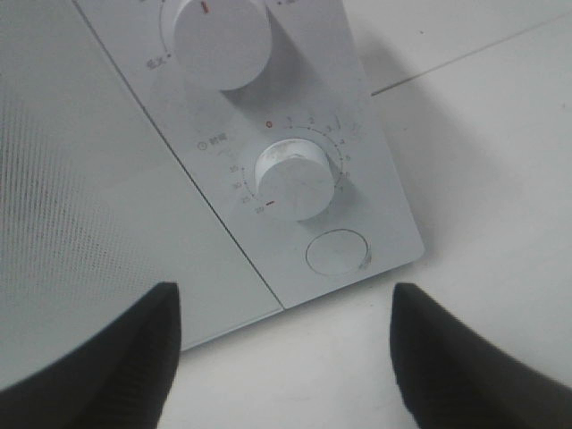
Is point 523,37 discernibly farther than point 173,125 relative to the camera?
Yes

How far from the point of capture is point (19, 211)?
0.731 feet

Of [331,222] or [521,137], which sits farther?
[521,137]

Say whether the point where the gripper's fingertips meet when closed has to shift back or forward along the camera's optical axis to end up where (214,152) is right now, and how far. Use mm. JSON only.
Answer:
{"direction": "forward", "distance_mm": 91}

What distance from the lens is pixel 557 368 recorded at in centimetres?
20.6

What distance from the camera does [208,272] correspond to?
257mm

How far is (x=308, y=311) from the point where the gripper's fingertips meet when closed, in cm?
17.9

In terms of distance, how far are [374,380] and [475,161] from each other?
0.183m

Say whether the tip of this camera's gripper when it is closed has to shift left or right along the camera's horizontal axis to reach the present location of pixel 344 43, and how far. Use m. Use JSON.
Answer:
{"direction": "right", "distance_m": 0.024}

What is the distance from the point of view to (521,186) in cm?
29.8

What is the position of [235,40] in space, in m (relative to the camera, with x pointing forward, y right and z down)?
(0.166, -0.019, -0.058)

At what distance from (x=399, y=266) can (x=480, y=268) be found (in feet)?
0.157

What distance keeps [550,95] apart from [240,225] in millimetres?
282

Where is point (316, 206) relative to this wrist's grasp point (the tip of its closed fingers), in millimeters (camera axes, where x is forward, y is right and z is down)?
(93, 14, -27)

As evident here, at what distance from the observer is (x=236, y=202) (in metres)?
0.229

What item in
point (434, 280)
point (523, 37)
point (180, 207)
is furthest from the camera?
point (523, 37)

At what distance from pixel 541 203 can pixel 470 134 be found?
0.322 ft

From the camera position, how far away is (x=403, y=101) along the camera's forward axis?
0.441m

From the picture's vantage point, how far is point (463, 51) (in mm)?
472

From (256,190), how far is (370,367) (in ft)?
0.382

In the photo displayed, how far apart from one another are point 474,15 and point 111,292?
1.624 ft

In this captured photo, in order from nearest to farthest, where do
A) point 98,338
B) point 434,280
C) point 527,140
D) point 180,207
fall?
1. point 98,338
2. point 180,207
3. point 434,280
4. point 527,140

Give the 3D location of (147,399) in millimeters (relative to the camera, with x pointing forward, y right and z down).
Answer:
(94, -29, 42)

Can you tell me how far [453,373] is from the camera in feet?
0.278

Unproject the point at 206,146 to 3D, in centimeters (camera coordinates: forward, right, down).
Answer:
(20.9, -3.7, -2.4)

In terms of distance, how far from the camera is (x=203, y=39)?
0.165 meters

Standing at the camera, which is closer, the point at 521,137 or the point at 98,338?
the point at 98,338
